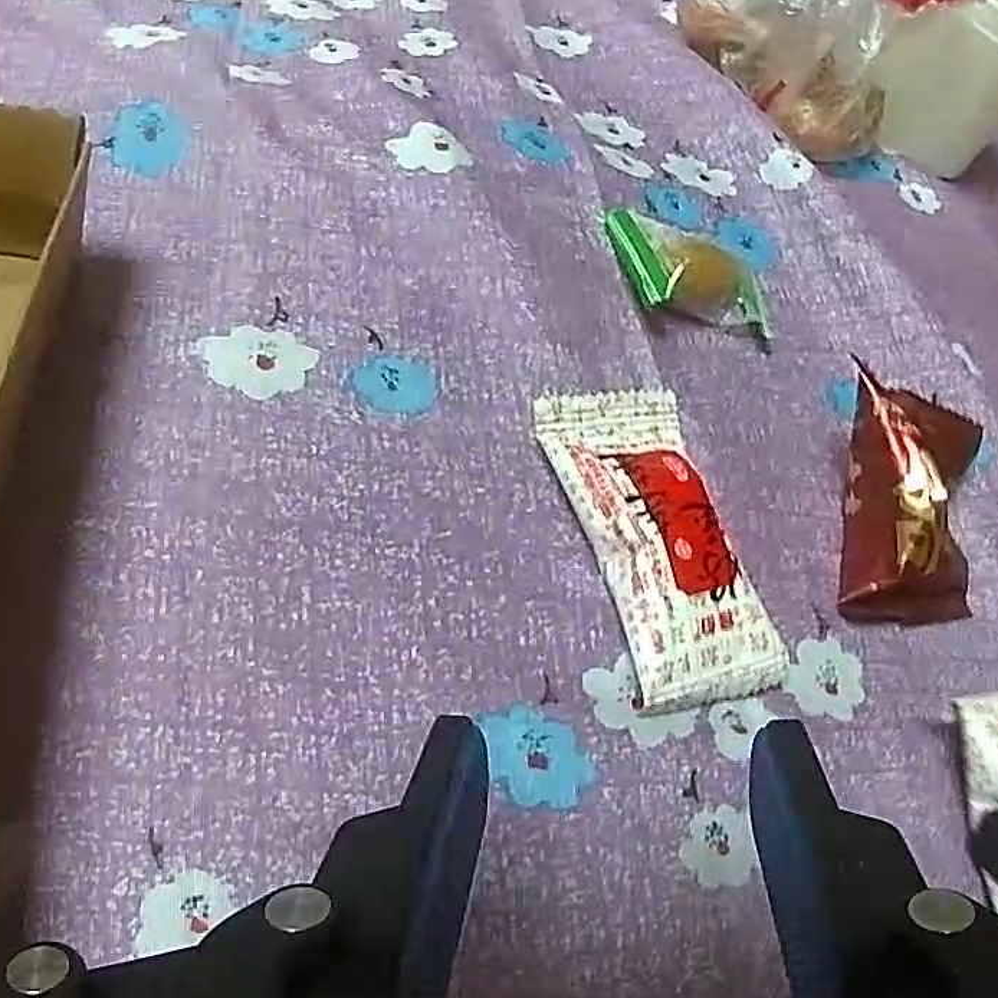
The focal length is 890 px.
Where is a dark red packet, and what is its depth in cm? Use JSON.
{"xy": [912, 449], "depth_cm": 21.9}
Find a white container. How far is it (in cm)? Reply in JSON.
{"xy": [952, 72], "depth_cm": 35.2}
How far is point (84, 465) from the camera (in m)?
0.156
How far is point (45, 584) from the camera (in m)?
0.141
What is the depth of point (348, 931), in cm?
7.8
